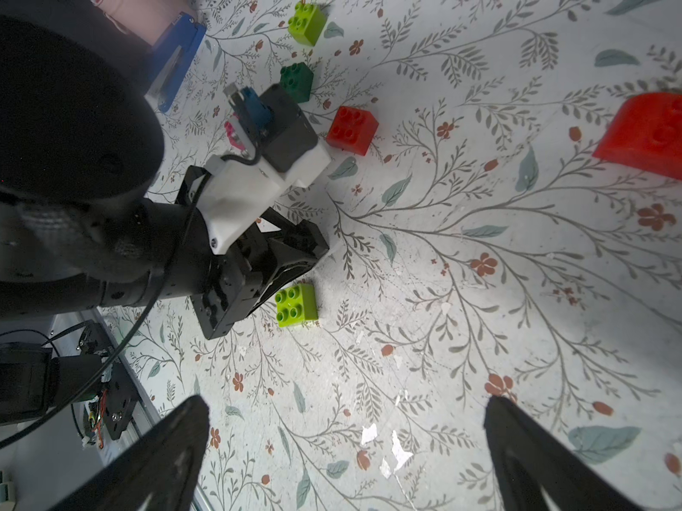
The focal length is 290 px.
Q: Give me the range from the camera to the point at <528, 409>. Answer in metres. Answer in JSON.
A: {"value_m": 0.174}
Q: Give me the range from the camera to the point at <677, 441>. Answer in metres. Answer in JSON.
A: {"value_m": 0.139}
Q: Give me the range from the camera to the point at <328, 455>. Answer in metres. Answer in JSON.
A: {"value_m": 0.242}
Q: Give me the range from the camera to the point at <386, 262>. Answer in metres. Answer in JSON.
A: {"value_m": 0.240}
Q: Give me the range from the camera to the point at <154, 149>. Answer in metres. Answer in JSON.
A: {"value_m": 0.111}
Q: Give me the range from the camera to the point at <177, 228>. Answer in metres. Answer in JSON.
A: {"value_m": 0.176}
